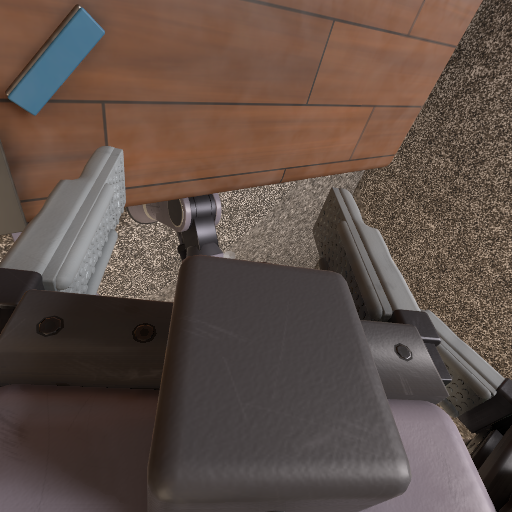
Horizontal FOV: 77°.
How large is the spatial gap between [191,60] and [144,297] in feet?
4.827

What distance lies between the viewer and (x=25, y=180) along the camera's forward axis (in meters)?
0.253

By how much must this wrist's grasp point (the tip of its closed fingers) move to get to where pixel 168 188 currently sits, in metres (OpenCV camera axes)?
(-0.078, -0.040, 0.179)

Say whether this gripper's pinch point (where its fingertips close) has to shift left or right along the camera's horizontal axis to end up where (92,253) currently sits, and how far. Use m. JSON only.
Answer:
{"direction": "left", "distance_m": 0.043}

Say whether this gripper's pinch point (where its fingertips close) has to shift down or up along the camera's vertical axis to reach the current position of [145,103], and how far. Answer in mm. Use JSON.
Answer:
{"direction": "up", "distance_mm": 95}

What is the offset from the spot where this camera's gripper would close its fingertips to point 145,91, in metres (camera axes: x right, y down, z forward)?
(-0.075, -0.102, 0.102)

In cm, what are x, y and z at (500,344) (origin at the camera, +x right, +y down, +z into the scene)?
(118.2, 42.8, 155.3)

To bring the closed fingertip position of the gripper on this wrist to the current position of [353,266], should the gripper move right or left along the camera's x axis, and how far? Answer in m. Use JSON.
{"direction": "right", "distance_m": 0.049}

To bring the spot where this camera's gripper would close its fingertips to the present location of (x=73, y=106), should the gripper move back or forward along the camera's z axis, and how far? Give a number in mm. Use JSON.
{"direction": "forward", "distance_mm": 82}

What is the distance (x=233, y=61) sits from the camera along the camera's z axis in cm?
28.0

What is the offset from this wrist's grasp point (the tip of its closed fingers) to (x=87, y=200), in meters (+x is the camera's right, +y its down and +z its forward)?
(-0.043, 0.011, -0.048)

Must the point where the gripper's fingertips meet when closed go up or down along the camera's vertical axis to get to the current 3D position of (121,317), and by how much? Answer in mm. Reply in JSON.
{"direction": "down", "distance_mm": 43}

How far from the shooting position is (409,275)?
1857 millimetres

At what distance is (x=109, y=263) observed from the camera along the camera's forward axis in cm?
132.0

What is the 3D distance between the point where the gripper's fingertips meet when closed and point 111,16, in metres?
0.165

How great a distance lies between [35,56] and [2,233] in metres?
0.140

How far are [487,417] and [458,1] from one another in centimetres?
46.2

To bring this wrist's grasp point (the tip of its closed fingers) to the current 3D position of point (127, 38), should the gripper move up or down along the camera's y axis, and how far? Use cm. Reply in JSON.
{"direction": "up", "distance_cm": 12.4}

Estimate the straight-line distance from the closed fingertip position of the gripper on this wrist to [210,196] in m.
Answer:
0.646

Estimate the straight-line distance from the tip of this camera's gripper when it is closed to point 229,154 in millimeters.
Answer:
209
